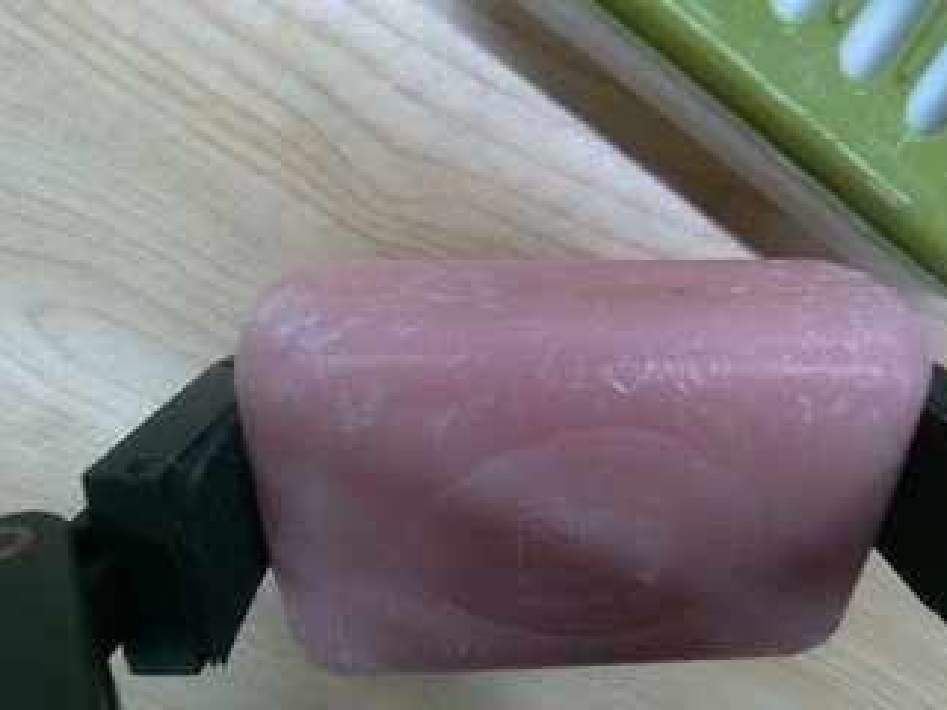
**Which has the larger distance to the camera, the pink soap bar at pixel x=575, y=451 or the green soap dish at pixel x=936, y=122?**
green soap dish

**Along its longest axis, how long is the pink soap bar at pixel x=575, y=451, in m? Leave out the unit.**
0.069

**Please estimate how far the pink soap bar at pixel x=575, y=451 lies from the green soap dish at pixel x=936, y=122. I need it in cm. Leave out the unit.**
11.3

